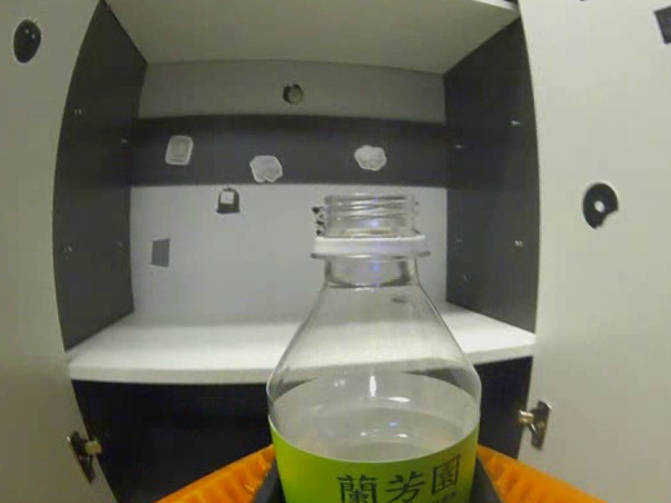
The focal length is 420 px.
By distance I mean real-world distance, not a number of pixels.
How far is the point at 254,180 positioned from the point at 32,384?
0.42m

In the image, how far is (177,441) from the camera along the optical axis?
49.0 centimetres

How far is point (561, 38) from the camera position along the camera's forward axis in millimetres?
310

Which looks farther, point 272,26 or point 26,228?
point 272,26

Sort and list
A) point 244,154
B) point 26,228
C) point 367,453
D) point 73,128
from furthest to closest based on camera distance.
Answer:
point 244,154, point 73,128, point 26,228, point 367,453

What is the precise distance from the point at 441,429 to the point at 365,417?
20mm

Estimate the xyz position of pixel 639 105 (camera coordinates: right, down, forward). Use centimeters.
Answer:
(22.4, -13.0, 23.1)

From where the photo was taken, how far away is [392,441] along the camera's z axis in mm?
91

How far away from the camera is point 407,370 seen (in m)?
0.10

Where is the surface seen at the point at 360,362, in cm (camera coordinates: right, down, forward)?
(0.6, 3.2, 10.2)

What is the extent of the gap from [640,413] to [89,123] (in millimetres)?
604

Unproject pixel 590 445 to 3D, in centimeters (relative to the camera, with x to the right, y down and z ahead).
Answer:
(21.6, 19.0, 26.9)

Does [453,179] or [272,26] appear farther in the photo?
[453,179]

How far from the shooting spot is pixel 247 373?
1.123 feet

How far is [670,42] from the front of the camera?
186 mm

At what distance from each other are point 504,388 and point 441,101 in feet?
1.67

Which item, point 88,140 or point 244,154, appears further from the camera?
point 244,154

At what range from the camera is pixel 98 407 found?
1.157 ft

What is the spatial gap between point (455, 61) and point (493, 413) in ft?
1.91

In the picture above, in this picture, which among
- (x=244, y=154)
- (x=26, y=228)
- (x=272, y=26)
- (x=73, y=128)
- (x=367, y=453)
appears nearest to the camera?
(x=367, y=453)

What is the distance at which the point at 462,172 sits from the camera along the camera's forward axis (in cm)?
57.4

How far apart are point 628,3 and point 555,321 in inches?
13.31

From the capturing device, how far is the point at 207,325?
49.6cm
